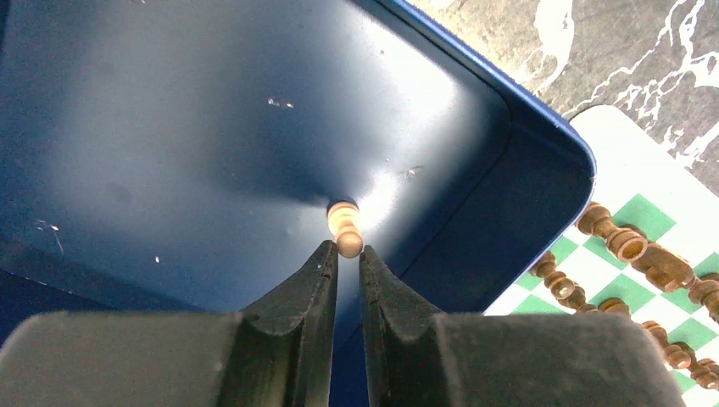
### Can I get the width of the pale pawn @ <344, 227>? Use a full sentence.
Measured across, the pale pawn @ <344, 227> comes to 14 mm.

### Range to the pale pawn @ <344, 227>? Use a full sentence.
The pale pawn @ <344, 227> lies at roughly 151 mm from the camera.

